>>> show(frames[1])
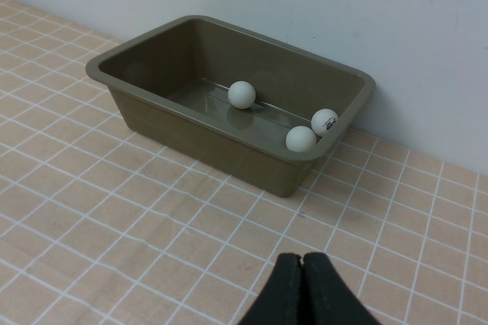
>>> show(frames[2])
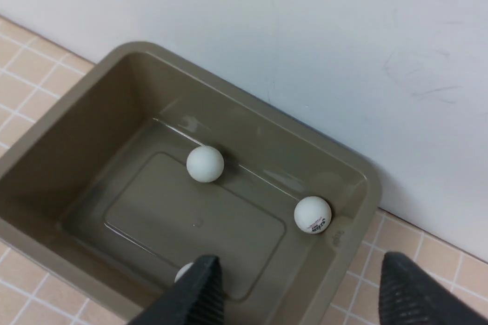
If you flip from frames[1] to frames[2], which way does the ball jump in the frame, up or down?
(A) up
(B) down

(B)

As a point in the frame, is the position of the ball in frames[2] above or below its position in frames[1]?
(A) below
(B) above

(A)

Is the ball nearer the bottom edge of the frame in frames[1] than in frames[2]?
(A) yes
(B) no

(B)

